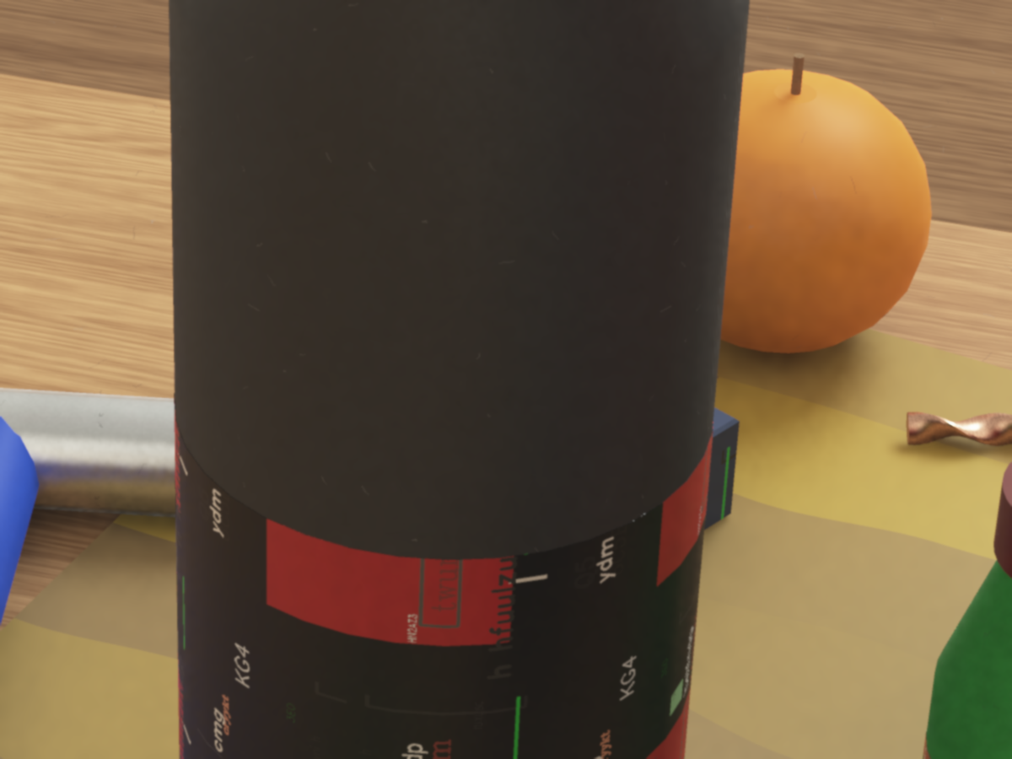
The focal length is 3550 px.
How much farther than pixel (594, 556) is pixel (922, 681) from the camera?
A) 156 mm
B) 221 mm
C) 110 mm
B
Camera-to-pixel (581, 478) range?
A) 541 mm
B) 944 mm
C) 2872 mm
D) 1646 mm
A
Quick one: depth of pixel (137, 428)?
A) 798 mm
B) 392 mm
C) 193 mm
A
Depth difference? pixel (110, 9) vs. pixel (40, 634).
A) 4021 mm
B) 993 mm
C) 493 mm
D) 1998 mm
D
